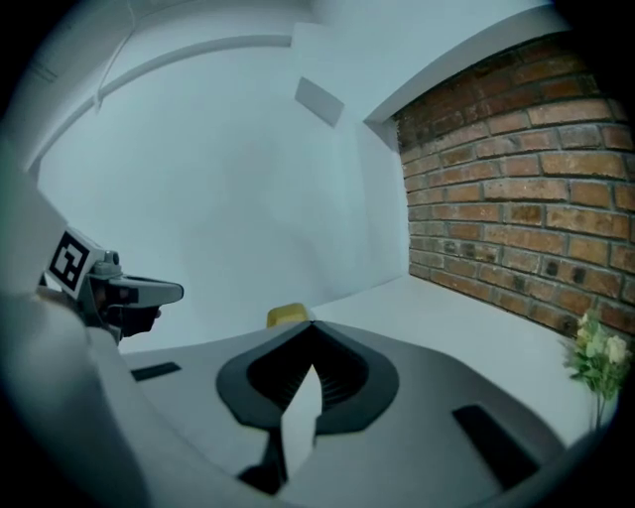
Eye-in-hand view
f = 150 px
more distant of the surface at (299, 317) / the surface at (319, 219):
the surface at (319, 219)
distance from camera to the surface at (255, 319):
64 centimeters
the surface at (346, 190) depth from viewpoint:
61 centimeters
the surface at (328, 287) camera depth:
70 centimeters
the surface at (328, 287) distance from the surface at (299, 317):
30 centimeters
